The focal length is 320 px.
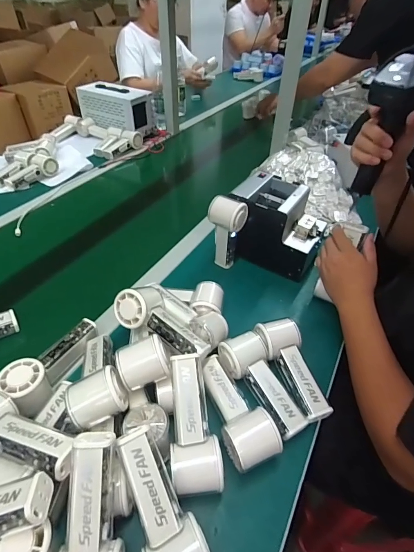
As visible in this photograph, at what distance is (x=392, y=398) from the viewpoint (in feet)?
1.37

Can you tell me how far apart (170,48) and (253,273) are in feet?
2.87

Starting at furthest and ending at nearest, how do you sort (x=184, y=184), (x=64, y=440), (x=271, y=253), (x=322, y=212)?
(x=184, y=184), (x=322, y=212), (x=271, y=253), (x=64, y=440)

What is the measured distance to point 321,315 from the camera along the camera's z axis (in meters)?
0.59

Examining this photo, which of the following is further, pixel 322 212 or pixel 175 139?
pixel 175 139

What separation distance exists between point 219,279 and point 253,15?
2.50m

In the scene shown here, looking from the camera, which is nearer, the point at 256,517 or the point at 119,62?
the point at 256,517

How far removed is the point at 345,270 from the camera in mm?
517

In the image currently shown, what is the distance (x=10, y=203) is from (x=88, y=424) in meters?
0.71

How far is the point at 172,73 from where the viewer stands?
1081 millimetres

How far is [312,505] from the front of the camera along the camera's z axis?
869 mm

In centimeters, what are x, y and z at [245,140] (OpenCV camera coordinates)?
(15.2, -54.1, 123.3)

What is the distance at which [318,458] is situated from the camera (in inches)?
23.11

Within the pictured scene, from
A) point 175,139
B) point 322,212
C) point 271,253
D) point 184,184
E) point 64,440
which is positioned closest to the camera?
point 64,440

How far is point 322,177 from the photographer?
2.800 ft

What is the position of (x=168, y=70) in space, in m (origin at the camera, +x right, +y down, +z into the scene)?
(-0.134, -0.721, 1.074)

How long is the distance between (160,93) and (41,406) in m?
1.13

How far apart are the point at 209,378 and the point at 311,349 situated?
197 millimetres

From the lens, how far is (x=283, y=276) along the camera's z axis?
0.65 meters

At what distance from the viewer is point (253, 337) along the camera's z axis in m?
0.49

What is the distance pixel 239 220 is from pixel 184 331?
237 millimetres

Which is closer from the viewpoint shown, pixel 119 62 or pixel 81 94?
pixel 81 94

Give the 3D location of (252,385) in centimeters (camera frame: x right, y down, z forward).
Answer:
(6.5, 15.5, 46.0)
